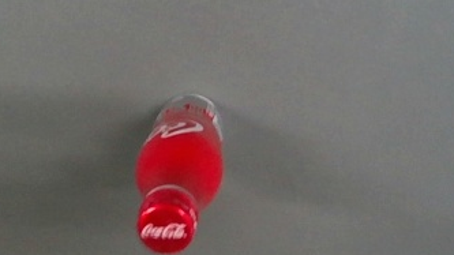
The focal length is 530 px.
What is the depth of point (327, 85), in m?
0.392
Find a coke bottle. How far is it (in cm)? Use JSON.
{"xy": [179, 172], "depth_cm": 25.3}
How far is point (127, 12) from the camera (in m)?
0.385
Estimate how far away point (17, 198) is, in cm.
42.1
